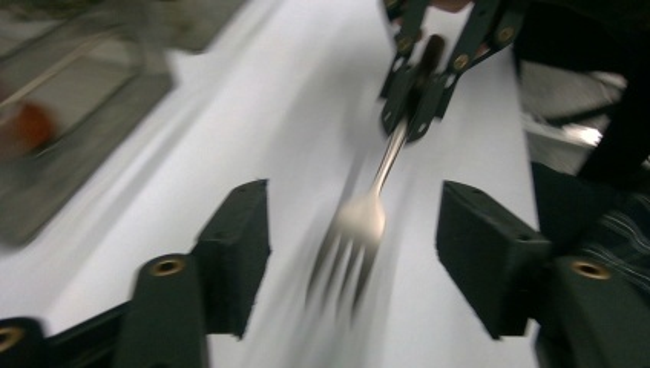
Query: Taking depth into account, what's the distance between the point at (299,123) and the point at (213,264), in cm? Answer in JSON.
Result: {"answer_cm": 17.7}
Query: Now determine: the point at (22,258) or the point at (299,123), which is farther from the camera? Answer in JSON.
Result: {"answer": "point at (299,123)"}
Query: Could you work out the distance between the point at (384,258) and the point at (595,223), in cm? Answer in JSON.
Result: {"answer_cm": 22.6}
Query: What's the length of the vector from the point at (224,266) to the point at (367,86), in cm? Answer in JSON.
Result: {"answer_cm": 22.7}
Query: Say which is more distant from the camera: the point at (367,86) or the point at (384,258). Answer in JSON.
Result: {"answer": "point at (367,86)"}
